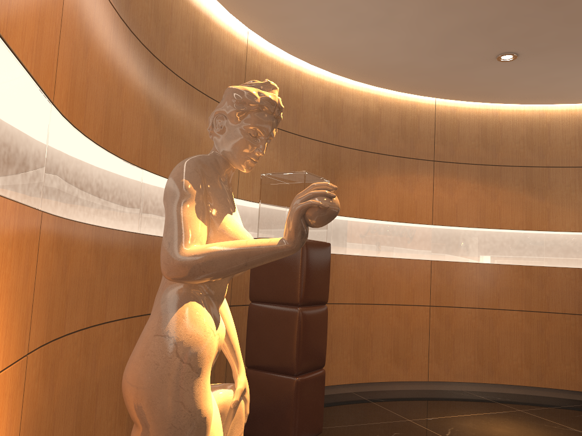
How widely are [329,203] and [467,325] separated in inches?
201

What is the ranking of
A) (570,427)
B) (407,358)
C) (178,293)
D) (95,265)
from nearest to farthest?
(178,293)
(95,265)
(570,427)
(407,358)

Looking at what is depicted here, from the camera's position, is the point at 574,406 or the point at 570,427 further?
the point at 574,406

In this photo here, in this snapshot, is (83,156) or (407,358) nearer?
(83,156)

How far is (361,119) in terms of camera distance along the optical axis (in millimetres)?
5541

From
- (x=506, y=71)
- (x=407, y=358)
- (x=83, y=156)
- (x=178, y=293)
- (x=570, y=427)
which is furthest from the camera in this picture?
(x=407, y=358)

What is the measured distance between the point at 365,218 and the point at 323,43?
6.27 feet

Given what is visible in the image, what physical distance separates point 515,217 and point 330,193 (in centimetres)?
529

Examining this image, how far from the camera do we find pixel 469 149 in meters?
5.91

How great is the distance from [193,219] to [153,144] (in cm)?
219

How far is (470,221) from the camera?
583cm

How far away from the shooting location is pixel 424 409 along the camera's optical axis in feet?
15.9

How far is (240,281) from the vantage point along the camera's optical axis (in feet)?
14.3

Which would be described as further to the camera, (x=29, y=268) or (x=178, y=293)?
(x=29, y=268)

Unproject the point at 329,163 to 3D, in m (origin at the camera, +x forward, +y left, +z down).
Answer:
(5.27, -0.40, -0.57)

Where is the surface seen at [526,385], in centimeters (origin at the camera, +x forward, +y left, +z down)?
(563, -263, 187)

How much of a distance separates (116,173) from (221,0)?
185 cm

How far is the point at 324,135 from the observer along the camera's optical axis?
526 centimetres

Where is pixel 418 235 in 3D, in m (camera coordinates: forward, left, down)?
(5.72, -1.44, 0.20)

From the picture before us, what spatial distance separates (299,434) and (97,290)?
1811mm

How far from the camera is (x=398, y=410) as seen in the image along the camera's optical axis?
473 centimetres

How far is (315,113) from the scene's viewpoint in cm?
518

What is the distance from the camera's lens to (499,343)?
5701 mm
